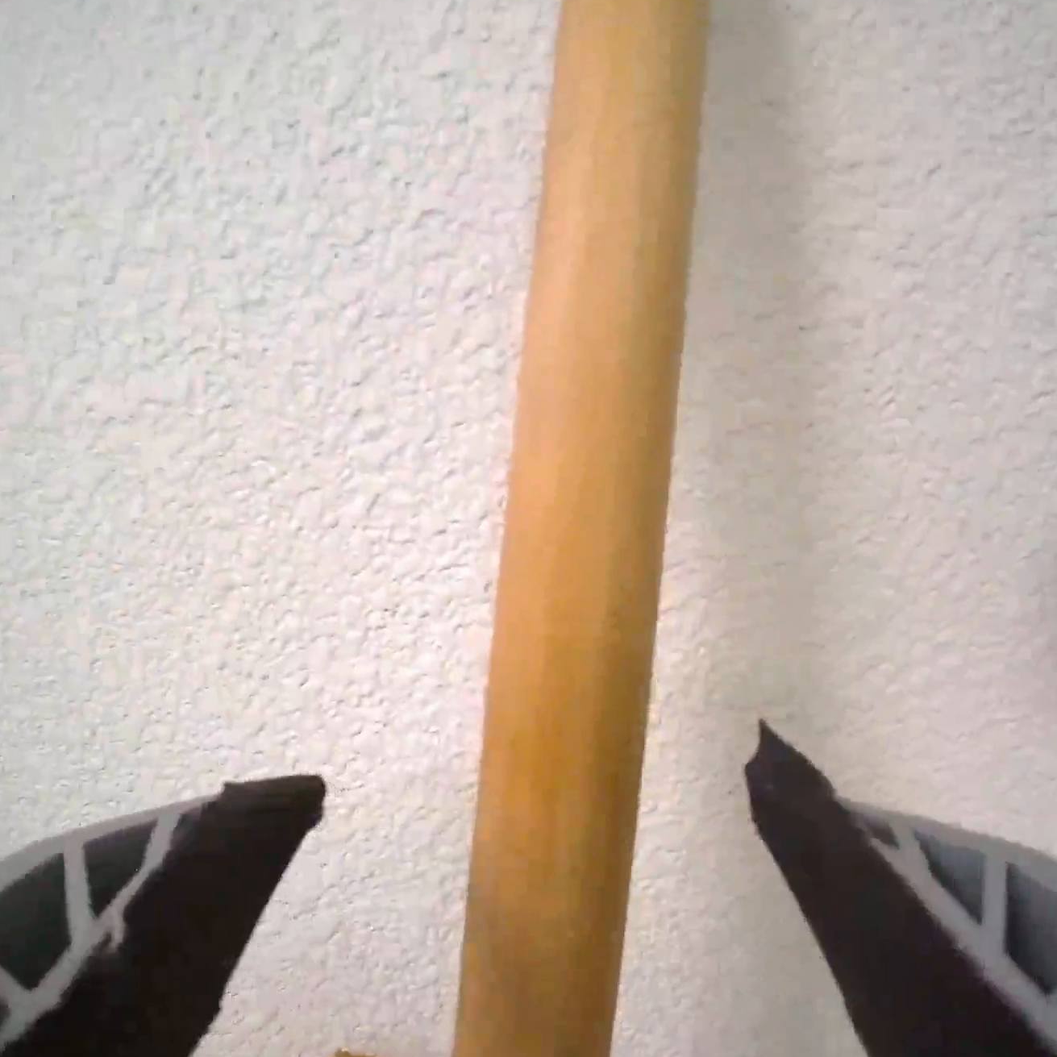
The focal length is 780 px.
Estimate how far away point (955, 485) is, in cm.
17.9
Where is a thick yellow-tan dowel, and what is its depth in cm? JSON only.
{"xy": [616, 239], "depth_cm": 13.4}
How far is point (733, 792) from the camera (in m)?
0.20
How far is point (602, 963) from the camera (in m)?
0.13
